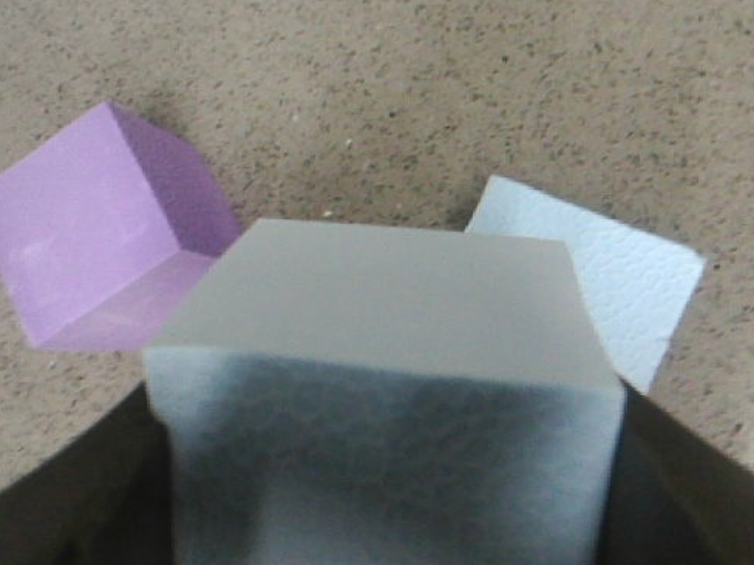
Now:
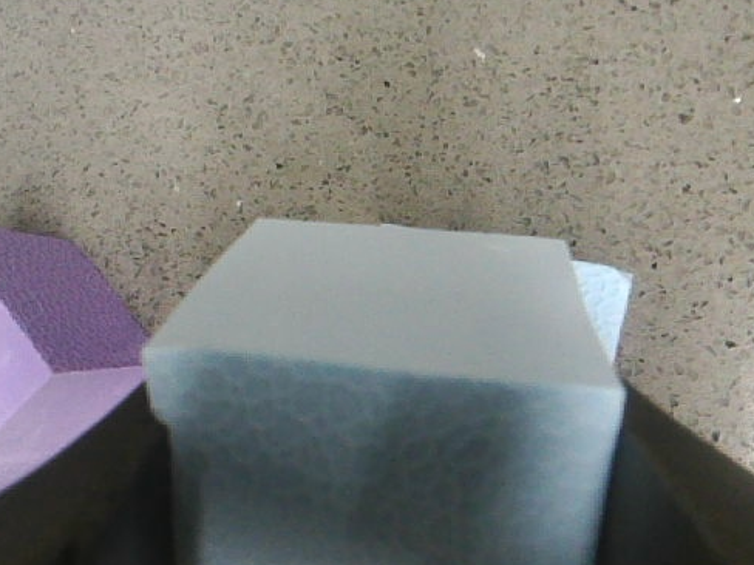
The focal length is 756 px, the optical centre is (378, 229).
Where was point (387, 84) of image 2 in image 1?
[505, 59]
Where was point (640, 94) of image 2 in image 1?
[737, 111]
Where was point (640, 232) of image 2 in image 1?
[710, 234]
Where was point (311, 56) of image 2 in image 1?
[440, 21]
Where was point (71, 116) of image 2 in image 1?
[213, 35]
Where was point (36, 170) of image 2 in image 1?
[173, 78]
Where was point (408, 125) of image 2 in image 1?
[517, 100]
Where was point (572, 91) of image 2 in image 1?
[675, 97]
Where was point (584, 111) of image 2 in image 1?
[682, 117]
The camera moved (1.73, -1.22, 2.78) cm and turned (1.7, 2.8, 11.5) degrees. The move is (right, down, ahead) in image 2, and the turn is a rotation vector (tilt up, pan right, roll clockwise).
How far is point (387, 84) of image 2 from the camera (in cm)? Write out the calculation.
Match in image 1: (505, 59)
Lens distortion: small
Without the rotation = (505, 59) rotated by (-1.7, -2.8, -11.5) degrees = (433, 65)
Parallax in x = 433 - 387 = 46 px
Pixels from centre = 433 - 378 = 55 px
Depth = (focal length * move right - pixels from centre * move ahead) / parallax = (756 * 1.73 - 55 * 2.78) / 46 = (1307.88 - 152.9) / 46 = 1154.98 / 46 = 25.1 cm
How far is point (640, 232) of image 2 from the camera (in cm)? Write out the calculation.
Match in image 1: (710, 234)
Lens distortion: small
Without the rotation = (710, 234) rotated by (-1.7, -2.8, -11.5) degrees = (664, 195)
Parallax in y = 195 - 232 = -37 px
Pixels from centre = 195 - 229 = -34 px
Depth = (focal length * move down - pixels from centre * move ahead) / parallax = (756 * (-1.22) - (-34) * 2.78) / (-37) = (-922.32 - (-94.52)) / (-37) = -827.8 / (-37) = 22.4 cm
